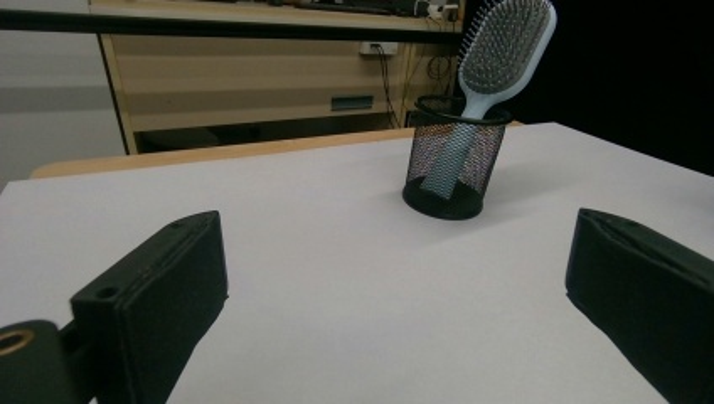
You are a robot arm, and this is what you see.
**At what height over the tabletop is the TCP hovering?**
0.116 m

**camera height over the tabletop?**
0.176 m

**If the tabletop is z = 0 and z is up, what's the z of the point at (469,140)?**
0.079 m

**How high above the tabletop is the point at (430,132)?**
0.079 m

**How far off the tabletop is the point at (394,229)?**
0.000 m

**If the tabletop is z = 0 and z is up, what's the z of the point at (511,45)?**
0.152 m

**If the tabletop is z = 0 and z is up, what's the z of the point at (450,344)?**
0.000 m

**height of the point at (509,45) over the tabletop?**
0.151 m

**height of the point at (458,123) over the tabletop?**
0.093 m

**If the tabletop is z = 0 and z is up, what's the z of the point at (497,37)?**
0.157 m

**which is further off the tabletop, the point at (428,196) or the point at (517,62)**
the point at (517,62)

